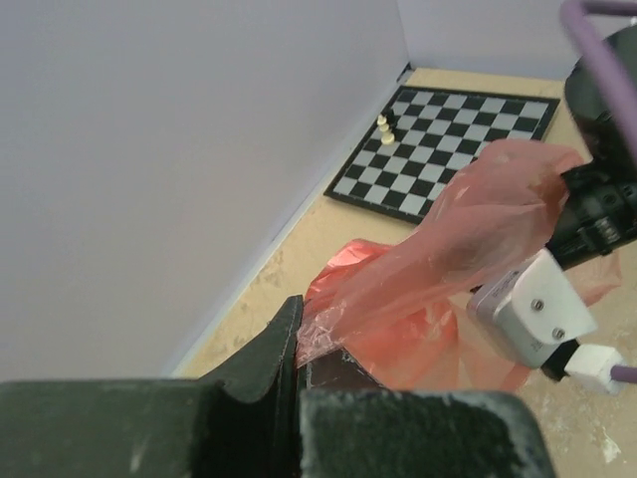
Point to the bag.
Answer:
[437, 258]

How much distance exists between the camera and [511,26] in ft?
2.35

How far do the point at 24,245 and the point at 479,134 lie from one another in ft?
2.32

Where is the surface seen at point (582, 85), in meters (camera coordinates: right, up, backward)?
(0.126, 0.077, -0.187)

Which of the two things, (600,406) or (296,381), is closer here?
(296,381)

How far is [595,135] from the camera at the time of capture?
0.19m

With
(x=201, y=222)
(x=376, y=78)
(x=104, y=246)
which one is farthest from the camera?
(x=376, y=78)

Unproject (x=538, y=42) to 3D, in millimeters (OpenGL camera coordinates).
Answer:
(396, 370, -710)

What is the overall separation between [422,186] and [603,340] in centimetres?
34.2

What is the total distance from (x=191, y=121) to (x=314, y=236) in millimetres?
290

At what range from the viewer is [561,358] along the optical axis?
0.622 ft

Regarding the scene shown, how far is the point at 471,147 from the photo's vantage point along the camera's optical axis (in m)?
0.68

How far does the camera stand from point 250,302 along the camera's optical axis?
704 millimetres

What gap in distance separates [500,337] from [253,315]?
54.0cm

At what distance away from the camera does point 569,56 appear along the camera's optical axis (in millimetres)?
696

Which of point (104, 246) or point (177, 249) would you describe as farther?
point (177, 249)

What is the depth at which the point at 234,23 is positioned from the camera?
57.3 cm

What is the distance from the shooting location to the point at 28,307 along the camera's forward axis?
1.645 feet
